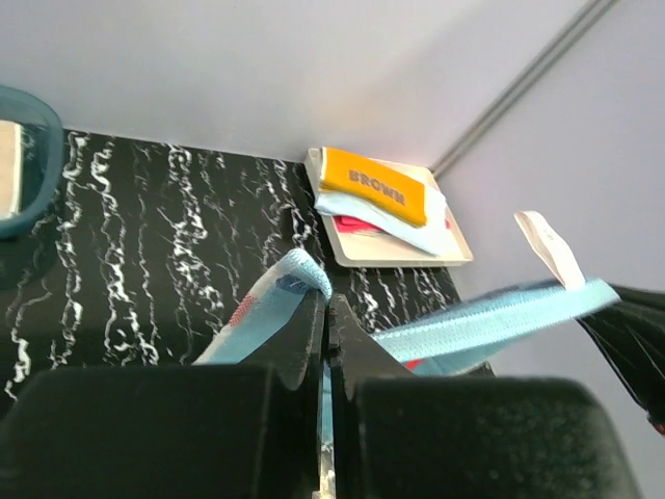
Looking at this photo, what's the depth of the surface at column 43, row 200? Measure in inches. 21.0 inches
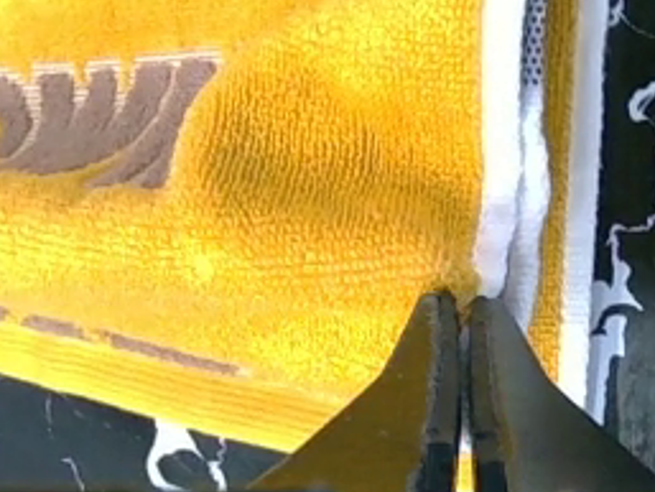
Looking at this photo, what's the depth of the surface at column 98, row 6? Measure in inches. 8.3 inches
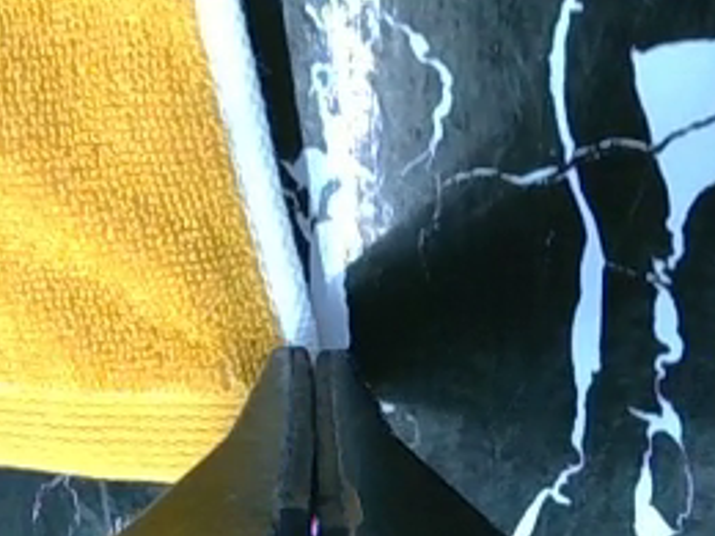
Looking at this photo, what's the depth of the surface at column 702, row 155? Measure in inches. 4.9 inches
